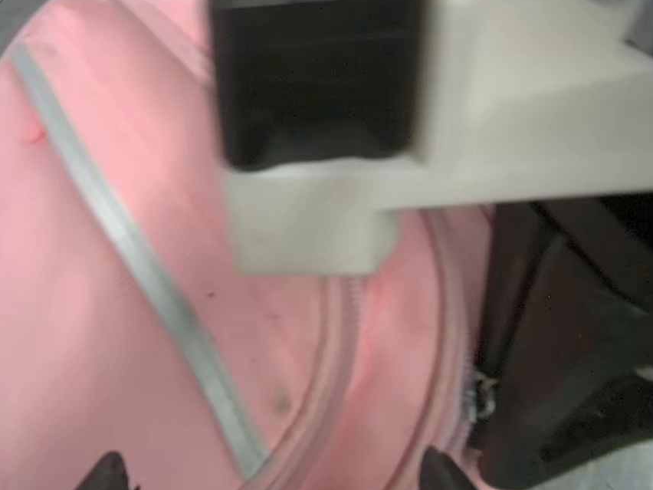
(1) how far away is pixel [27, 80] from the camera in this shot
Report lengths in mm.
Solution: 225 mm.
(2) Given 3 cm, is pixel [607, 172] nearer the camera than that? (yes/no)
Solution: No.
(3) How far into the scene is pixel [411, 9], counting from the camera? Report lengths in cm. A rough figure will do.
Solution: 6 cm.
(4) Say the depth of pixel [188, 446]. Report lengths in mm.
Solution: 166 mm.
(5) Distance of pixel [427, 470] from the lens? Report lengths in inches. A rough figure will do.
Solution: 4 in.
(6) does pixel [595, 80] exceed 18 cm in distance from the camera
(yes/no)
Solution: No.
